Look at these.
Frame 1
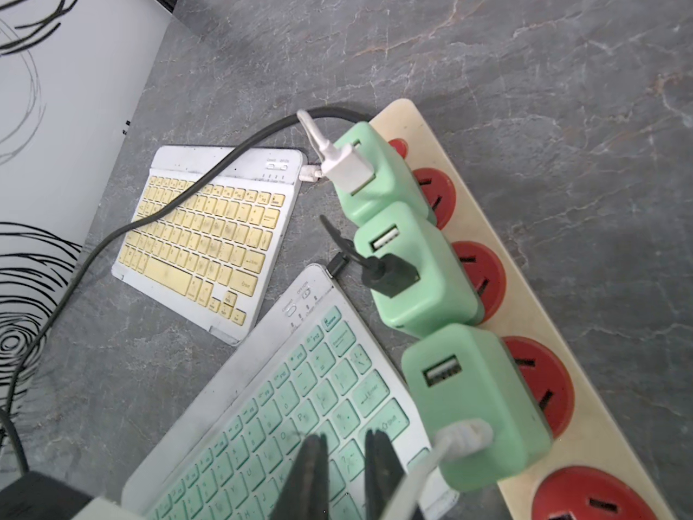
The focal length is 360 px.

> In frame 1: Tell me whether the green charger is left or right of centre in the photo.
right
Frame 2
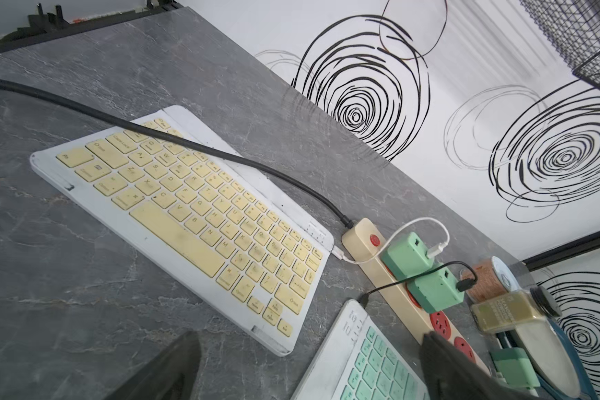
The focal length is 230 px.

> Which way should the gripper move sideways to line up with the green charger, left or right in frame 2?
right
